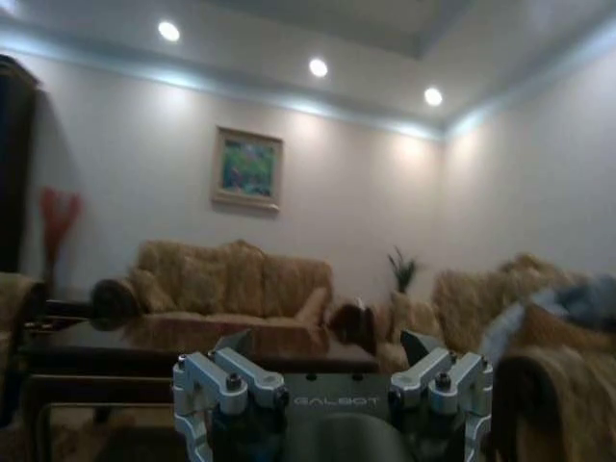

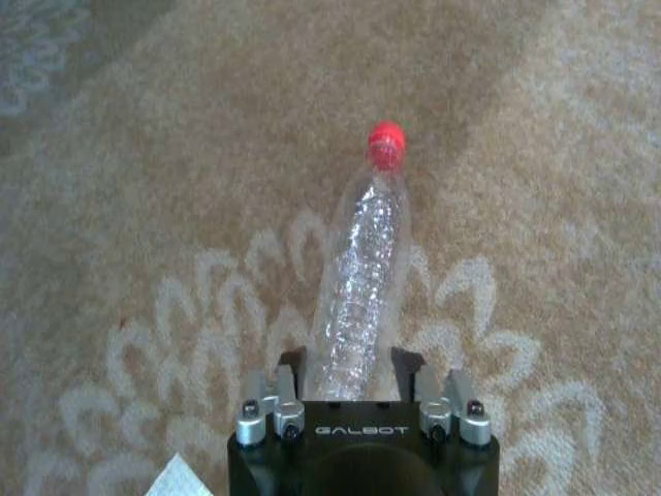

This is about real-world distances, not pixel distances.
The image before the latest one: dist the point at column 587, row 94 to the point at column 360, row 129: 7 ft
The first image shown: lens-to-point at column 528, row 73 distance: 10 ft
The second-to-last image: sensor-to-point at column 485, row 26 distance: 9 ft
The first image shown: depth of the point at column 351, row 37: 10 ft
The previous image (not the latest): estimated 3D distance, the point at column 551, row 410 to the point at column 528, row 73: 9 ft
